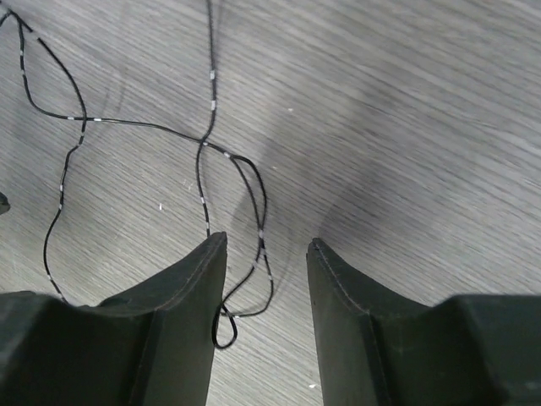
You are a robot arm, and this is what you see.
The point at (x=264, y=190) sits 6.0 inches from the camera.
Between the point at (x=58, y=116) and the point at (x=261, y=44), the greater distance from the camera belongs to the point at (x=58, y=116).
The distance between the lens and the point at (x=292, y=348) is 6.9 inches.
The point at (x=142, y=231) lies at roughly 7.2 inches from the camera.
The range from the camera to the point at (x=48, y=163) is 7.4 inches.
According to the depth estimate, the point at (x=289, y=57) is 5.1 inches from the camera.
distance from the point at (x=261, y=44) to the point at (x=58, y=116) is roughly 4.7 inches
